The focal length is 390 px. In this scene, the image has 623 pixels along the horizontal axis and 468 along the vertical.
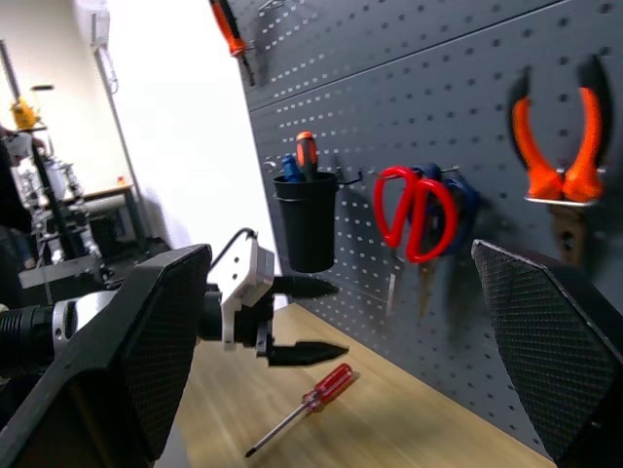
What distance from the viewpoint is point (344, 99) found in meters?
0.456

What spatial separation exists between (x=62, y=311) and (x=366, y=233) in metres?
0.342

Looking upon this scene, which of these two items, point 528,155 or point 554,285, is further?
point 528,155

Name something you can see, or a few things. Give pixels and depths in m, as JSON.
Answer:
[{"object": "red-handled screwdriver", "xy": [304, 400], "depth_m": 0.488}]

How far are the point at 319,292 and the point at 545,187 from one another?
21.7 cm

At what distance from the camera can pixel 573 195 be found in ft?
0.799

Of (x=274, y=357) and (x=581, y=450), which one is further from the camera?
(x=274, y=357)

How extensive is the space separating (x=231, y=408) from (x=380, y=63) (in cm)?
47.4

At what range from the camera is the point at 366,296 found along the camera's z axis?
0.551 meters

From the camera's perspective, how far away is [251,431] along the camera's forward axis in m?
0.483

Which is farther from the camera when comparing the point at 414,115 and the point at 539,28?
the point at 414,115

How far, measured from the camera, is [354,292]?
22.66 inches

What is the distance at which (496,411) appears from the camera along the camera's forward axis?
0.398 metres

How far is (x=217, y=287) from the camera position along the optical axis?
357 millimetres

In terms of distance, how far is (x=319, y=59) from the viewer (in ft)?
1.554

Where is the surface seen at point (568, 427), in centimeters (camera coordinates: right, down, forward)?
(4.6, 3.4, 6.7)

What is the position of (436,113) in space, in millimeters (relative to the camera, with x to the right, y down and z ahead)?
(119, -110, 350)

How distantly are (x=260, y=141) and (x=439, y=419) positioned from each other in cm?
51.3
